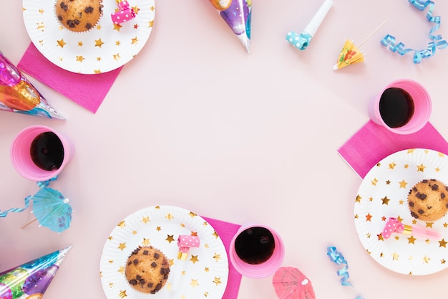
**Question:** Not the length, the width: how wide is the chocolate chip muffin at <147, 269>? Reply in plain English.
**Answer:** Best guess: 6 cm.

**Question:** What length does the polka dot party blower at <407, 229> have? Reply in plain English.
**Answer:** I make the polka dot party blower at <407, 229> about 8 cm.

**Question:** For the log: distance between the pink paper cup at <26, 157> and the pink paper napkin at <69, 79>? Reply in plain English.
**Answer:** It's about 12 cm.

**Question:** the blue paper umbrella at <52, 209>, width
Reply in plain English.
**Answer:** Probably around 6 cm.

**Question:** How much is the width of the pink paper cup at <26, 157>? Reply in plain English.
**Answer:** Approximately 7 cm.

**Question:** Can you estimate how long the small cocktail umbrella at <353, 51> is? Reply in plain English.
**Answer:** Best guess, 10 cm.

